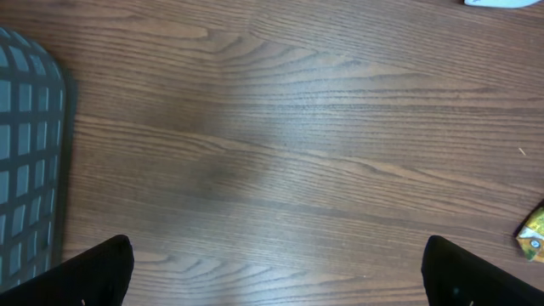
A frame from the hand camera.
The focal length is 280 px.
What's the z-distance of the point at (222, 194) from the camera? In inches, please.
It's about 13.8 in away.

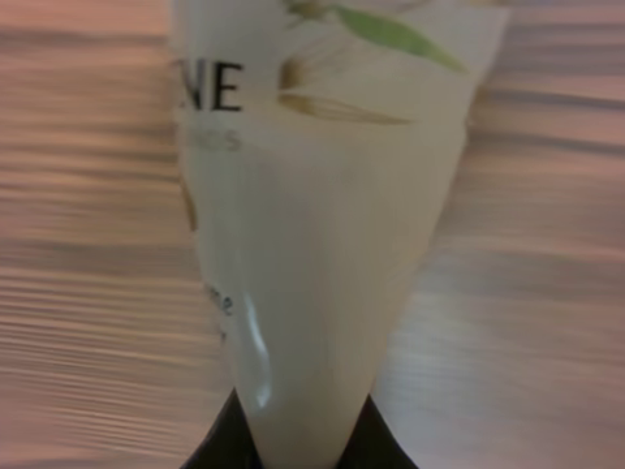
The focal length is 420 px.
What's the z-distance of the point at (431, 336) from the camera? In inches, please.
It's about 4.9 in away.

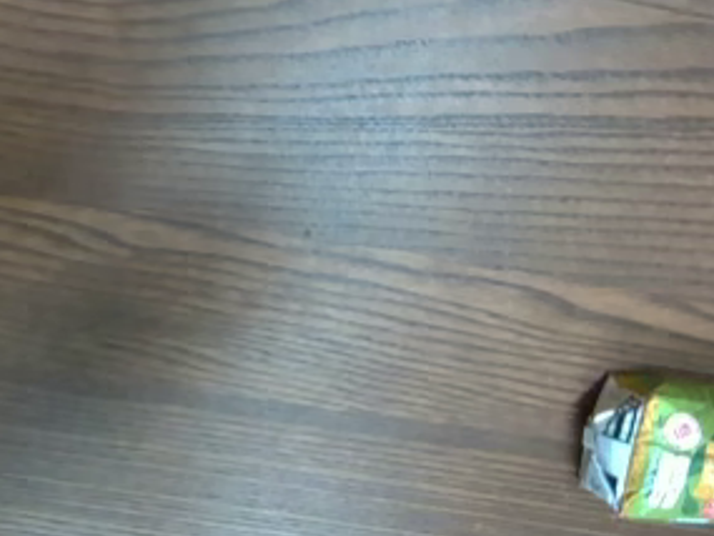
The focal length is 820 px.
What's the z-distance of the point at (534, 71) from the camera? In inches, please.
It's about 13.9 in away.

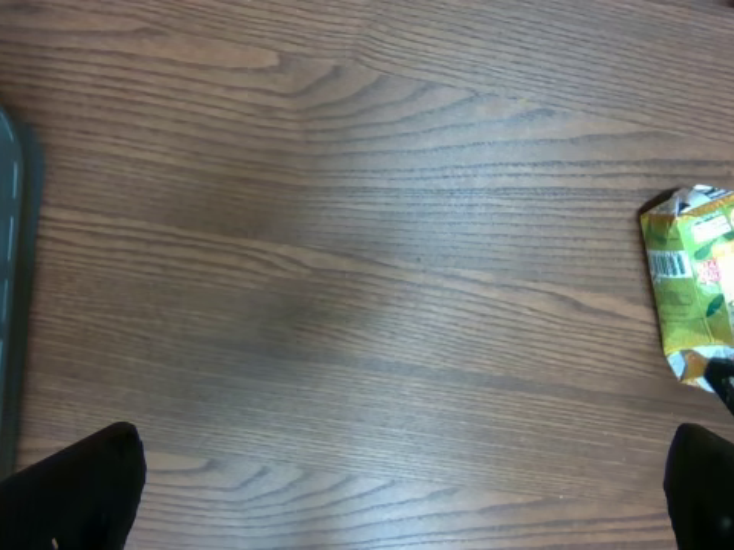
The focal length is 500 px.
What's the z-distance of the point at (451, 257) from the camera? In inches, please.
It's about 13.6 in away.

